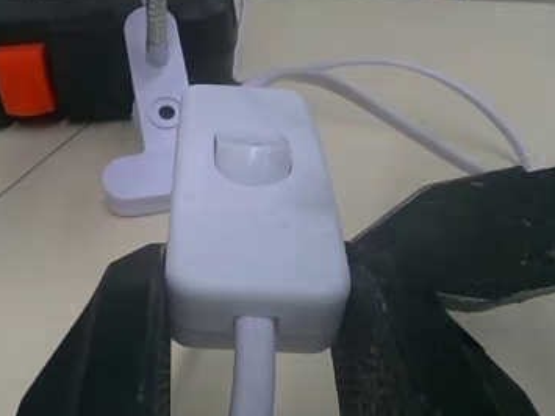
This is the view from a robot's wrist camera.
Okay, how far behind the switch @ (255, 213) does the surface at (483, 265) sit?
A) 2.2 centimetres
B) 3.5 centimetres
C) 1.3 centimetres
B
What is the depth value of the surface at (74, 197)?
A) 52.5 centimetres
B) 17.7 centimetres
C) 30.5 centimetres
C
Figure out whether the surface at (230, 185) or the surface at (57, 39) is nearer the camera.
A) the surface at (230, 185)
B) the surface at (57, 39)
A
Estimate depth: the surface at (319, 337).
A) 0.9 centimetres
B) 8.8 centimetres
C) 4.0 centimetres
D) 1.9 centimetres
B
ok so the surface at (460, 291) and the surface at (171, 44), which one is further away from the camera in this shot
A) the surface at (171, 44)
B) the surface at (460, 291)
A
